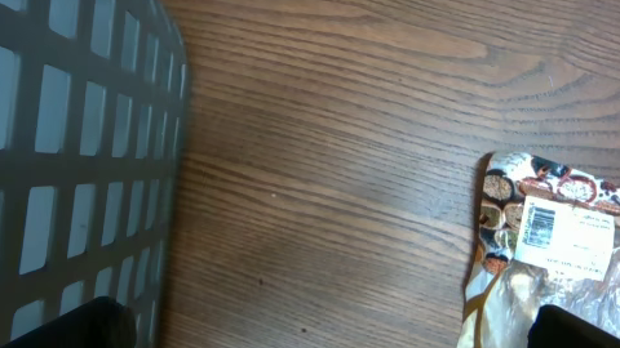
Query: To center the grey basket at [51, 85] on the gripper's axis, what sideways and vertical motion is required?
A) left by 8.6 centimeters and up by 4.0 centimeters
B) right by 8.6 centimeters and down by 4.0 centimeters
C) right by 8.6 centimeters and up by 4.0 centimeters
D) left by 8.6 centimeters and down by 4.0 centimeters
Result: A) left by 8.6 centimeters and up by 4.0 centimeters
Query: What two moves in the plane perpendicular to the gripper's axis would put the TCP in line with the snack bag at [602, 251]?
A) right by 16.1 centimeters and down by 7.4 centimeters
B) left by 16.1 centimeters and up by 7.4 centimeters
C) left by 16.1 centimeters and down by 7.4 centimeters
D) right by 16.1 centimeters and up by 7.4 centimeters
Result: A) right by 16.1 centimeters and down by 7.4 centimeters
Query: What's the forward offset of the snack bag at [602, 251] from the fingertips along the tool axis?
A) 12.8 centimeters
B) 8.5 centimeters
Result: A) 12.8 centimeters
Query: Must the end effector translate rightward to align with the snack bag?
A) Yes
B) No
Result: A) Yes
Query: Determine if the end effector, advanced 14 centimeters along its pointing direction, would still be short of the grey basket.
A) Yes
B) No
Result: B) No
